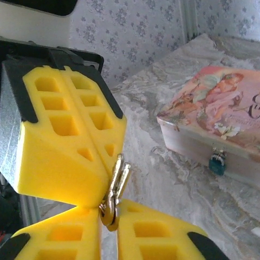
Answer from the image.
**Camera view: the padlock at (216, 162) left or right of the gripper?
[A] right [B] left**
[A]

